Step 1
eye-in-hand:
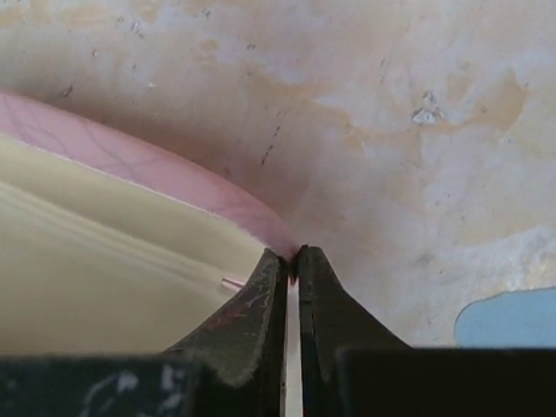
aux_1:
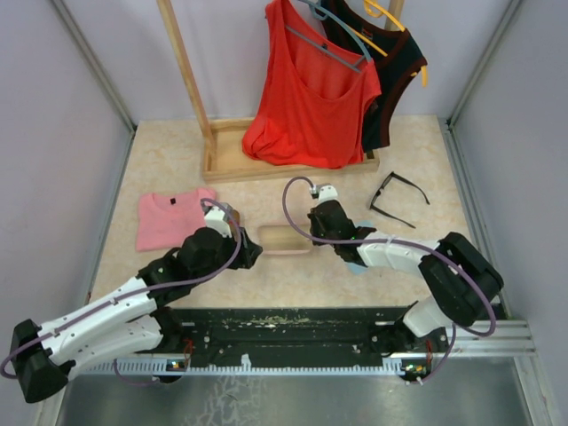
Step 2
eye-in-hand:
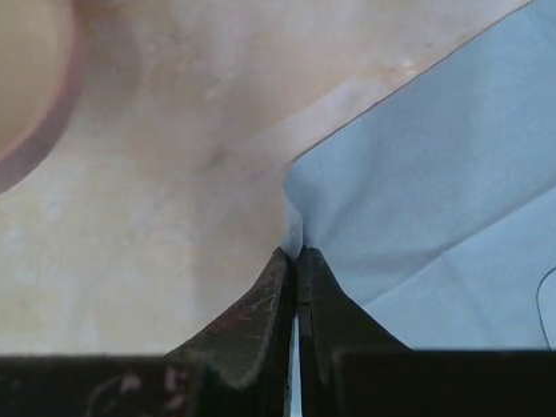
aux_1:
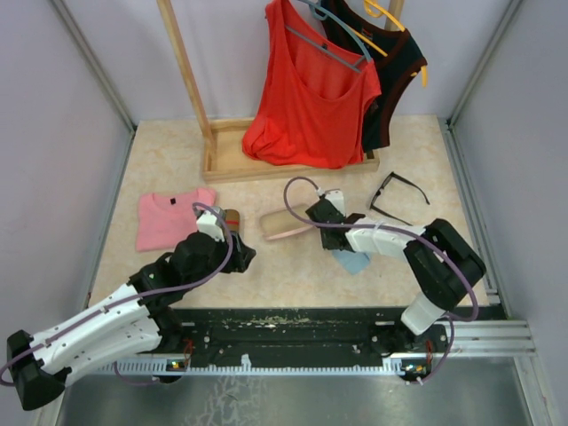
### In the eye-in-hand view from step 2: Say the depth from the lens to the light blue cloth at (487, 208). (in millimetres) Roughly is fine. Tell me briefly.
Close to 149 millimetres.

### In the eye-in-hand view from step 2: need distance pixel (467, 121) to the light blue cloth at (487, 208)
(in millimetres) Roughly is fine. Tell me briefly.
Around 27 millimetres.

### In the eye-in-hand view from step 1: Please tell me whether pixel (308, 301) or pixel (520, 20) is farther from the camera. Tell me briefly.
That's pixel (520, 20).

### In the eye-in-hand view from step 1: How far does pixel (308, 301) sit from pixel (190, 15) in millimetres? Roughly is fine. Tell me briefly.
Best guess: 136 millimetres.

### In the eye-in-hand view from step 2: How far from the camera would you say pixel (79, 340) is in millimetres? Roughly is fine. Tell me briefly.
It's 158 millimetres away.

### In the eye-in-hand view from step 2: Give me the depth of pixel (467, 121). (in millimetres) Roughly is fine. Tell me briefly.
Somewhere near 141 millimetres.

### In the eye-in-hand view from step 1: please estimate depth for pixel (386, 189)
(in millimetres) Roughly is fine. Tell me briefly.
182 millimetres or so.

